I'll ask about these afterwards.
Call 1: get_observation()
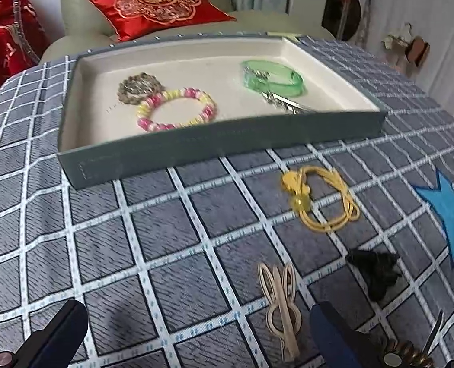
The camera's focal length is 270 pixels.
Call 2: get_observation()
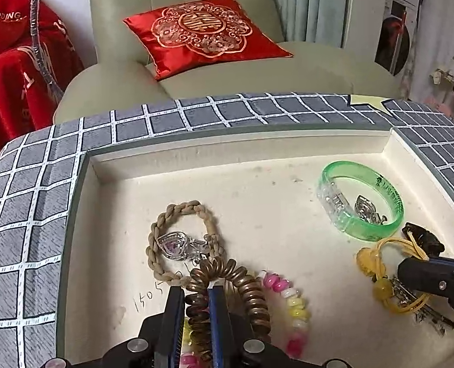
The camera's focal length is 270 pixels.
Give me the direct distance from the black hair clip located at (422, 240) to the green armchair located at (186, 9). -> About 90.9 centimetres
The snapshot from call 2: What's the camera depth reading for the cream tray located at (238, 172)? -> About 21.4 centimetres
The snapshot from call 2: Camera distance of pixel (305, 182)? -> About 21.0 centimetres
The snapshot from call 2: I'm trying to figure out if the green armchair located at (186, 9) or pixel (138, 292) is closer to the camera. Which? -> Pixel (138, 292)
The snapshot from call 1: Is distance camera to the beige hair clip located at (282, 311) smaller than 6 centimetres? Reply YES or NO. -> NO
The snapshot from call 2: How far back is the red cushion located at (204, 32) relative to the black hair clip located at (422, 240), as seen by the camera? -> About 54.8 centimetres
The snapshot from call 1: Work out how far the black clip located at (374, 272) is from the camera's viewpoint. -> About 13.5 centimetres
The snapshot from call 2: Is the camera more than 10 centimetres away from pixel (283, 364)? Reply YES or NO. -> NO
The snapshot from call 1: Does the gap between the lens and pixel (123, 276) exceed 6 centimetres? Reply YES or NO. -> YES
